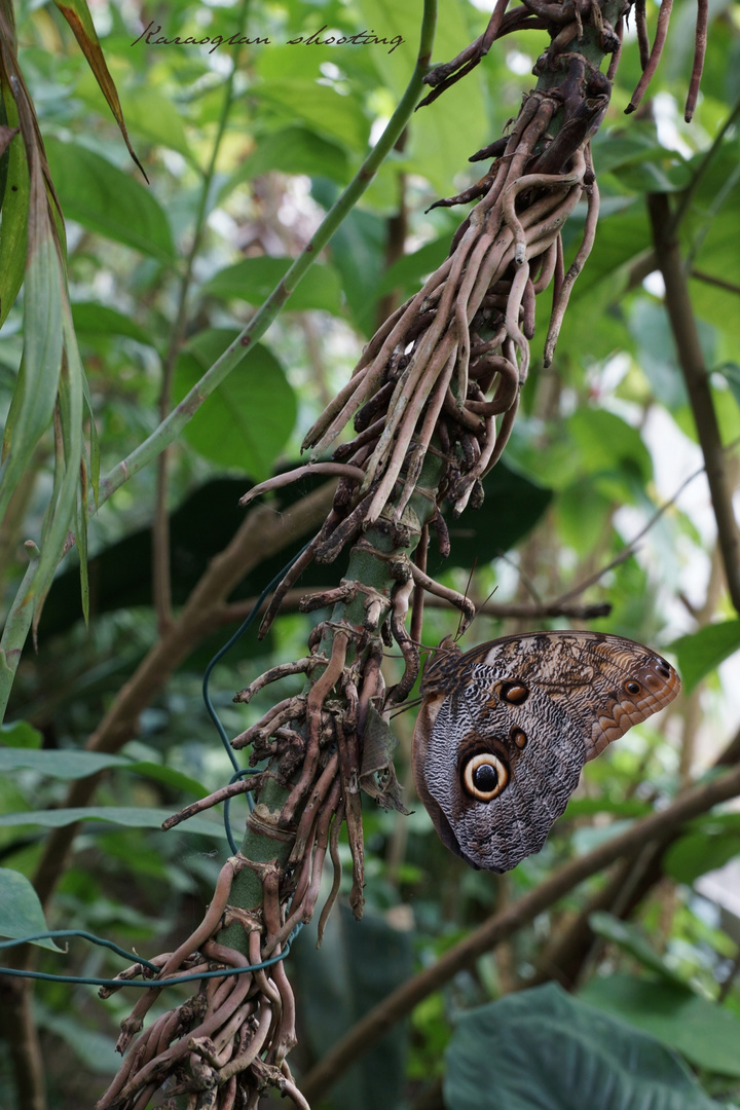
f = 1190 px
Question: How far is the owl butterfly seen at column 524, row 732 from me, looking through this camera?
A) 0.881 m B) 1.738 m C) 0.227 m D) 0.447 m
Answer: D

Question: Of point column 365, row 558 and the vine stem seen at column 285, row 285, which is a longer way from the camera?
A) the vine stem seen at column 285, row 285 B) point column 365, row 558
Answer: A

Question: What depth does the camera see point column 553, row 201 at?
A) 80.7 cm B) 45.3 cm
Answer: B

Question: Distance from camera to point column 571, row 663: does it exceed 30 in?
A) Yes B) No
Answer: B

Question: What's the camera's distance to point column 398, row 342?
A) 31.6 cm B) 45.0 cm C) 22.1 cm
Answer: B

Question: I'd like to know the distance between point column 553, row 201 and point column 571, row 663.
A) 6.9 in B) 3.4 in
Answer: A

